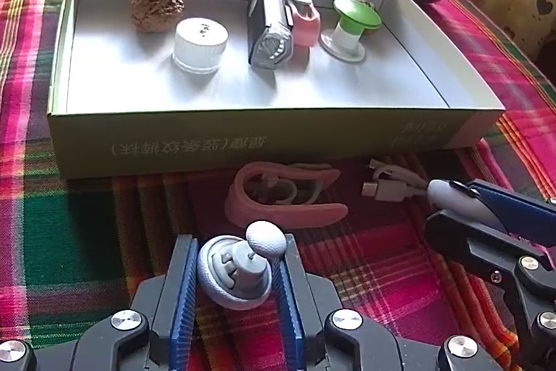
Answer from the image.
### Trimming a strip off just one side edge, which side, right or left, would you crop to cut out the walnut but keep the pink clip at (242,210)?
left

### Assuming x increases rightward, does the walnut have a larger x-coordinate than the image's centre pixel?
no

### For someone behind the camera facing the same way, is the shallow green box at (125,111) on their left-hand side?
yes

